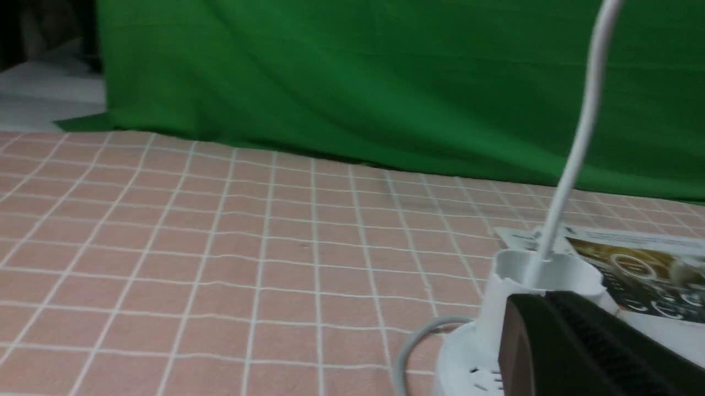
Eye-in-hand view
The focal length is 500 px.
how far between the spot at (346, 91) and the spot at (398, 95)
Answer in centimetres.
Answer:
Approx. 6.5 cm
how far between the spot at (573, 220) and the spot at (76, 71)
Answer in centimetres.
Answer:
Approx. 84.3 cm
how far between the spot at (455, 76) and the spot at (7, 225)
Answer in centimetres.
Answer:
Approx. 49.4 cm
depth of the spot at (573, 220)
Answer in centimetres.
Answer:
Approx. 59.1 cm
